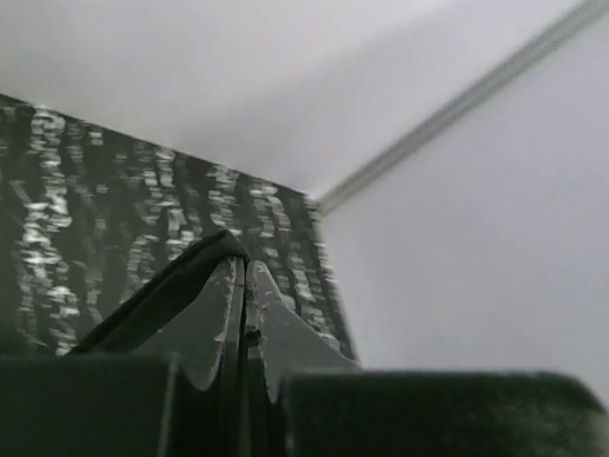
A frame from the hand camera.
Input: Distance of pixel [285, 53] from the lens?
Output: About 33.0 in.
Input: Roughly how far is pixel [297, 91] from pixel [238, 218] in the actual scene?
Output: Estimated: 10.1 in.
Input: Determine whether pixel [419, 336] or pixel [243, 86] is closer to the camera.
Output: Pixel [243, 86], I think.
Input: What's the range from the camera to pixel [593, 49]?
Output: Somewhere near 36.0 in.
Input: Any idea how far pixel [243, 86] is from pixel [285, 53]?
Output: That's roughly 3.6 in.
